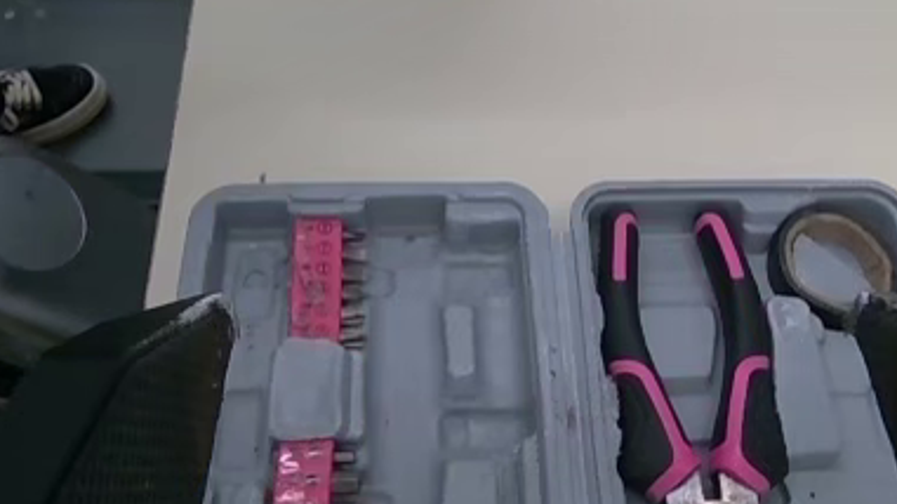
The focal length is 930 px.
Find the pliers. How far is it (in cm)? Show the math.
Pixel: (707, 493)
Edge pixels: (618, 469), (786, 448)
Size in the image = √((786 - 618)² + (469 - 448)²) = 169 px
True size ≈ 4.5 cm
Depth = focal length · true size / size in the image = 930 · 4.5 / 169 = 24.8 cm
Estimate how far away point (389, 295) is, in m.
0.282
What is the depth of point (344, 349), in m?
0.260
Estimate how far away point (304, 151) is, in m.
0.316
